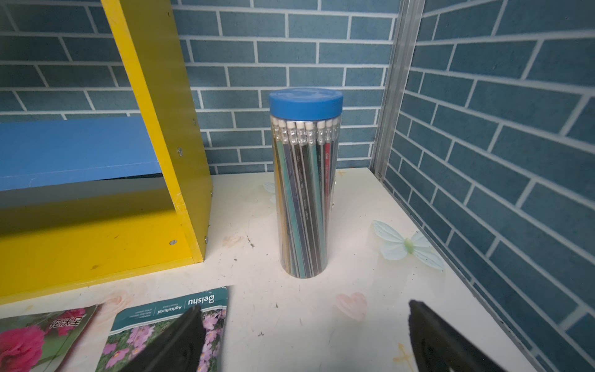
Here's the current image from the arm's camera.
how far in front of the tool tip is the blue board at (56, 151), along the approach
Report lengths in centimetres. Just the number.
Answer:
16.7
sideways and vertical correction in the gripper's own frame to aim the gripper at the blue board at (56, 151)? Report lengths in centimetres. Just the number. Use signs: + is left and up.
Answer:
27.9, 2.1
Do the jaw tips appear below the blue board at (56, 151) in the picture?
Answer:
yes
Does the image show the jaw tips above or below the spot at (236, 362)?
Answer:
above
